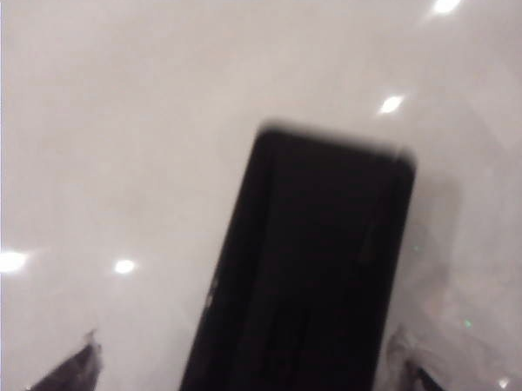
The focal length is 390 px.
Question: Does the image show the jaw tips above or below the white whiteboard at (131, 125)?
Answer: below

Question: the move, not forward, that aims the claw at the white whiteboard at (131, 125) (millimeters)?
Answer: left by 56 mm and up by 28 mm

